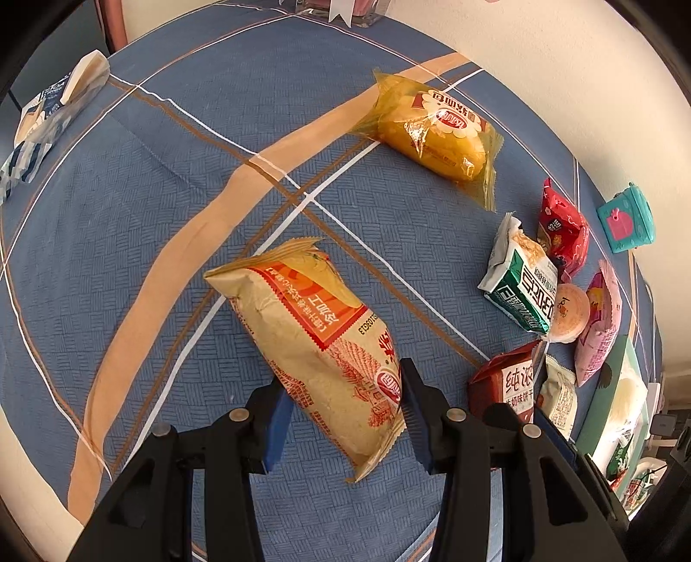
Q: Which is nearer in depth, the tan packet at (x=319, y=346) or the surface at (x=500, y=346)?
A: The tan packet at (x=319, y=346) is closest.
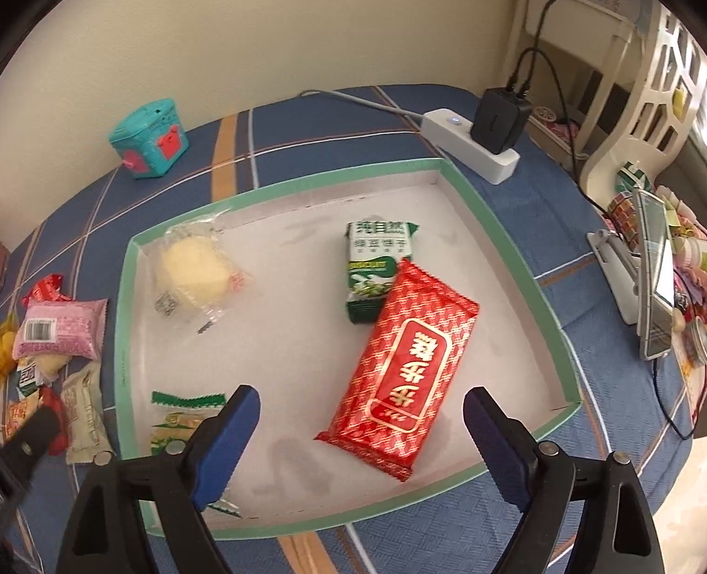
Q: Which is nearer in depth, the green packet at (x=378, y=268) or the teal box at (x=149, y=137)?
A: The green packet is closest.
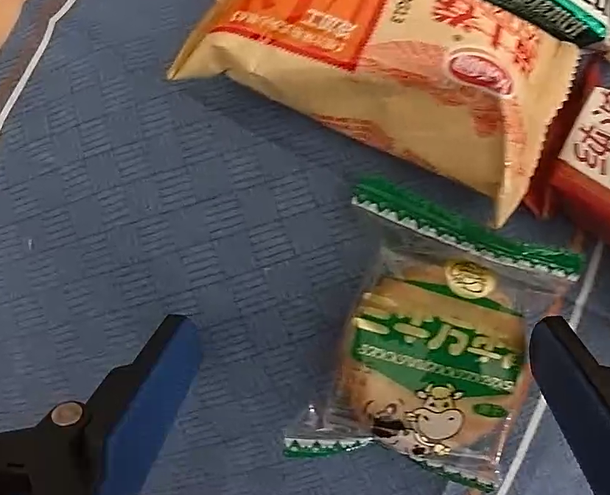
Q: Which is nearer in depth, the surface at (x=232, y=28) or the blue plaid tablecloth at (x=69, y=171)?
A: The surface at (x=232, y=28) is closest.
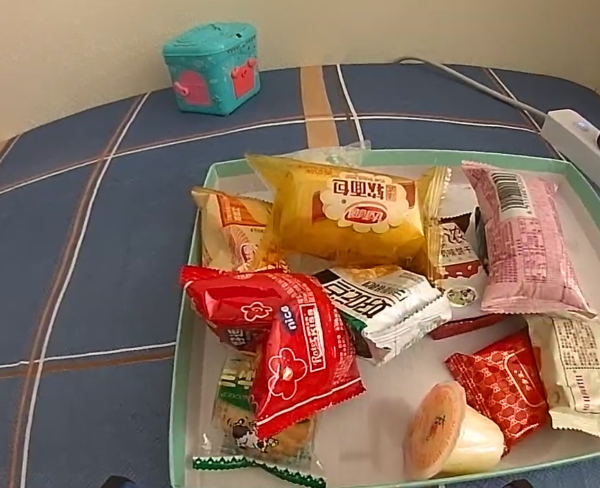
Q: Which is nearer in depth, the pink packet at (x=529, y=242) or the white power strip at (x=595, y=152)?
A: The pink packet is closest.
